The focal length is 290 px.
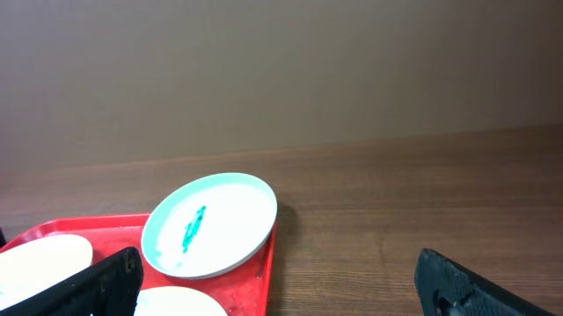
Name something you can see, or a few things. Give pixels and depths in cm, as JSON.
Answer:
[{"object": "tray", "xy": [250, 291], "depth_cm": 30.2}]

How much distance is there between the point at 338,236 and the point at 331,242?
1.4 centimetres

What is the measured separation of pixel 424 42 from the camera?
518 millimetres

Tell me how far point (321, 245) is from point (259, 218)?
3.53 inches

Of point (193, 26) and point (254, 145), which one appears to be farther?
point (254, 145)

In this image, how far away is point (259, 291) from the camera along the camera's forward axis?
0.299 m

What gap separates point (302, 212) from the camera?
419 millimetres

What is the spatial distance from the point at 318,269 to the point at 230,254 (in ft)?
0.353

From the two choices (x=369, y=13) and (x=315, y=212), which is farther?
(x=369, y=13)

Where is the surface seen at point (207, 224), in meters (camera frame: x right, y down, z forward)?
(-0.100, 0.094, 0.396)

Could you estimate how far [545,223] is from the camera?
1.104 ft

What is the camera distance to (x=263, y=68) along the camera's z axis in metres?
0.563

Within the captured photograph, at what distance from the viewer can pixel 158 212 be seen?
408 mm

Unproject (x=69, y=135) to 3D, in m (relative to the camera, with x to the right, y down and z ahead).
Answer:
(-0.494, -0.050, 0.669)

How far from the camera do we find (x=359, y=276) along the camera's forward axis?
0.303 meters

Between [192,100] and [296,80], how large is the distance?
0.225 meters

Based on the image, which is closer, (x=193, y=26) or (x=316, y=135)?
(x=193, y=26)

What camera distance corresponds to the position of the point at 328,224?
38.6 cm
